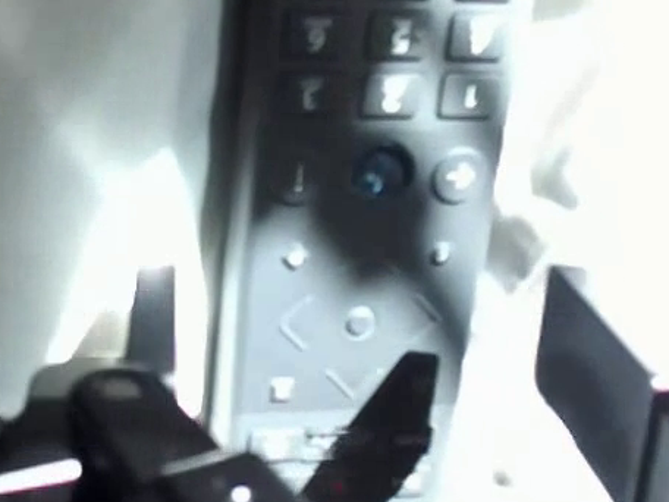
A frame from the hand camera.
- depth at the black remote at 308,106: 0.171 m
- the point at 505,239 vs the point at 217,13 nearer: the point at 217,13
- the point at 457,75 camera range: 0.176 m
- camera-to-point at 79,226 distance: 0.160 m
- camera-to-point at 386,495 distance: 0.199 m
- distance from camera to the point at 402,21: 0.170 m
